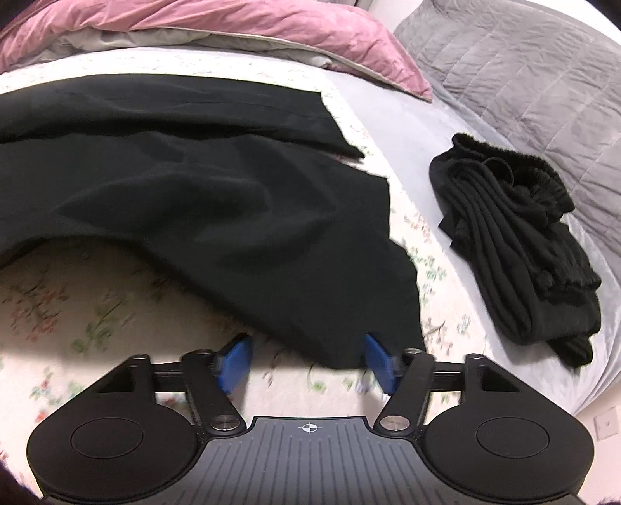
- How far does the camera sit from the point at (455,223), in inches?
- 11.5 inches
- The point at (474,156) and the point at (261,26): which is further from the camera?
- The point at (261,26)
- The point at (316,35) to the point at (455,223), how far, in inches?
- 24.9 inches
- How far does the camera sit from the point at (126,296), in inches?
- 5.3 inches
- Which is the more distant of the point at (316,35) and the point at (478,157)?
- The point at (316,35)
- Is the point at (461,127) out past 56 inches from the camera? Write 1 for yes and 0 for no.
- 0
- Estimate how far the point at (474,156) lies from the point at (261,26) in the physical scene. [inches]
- 23.9 inches
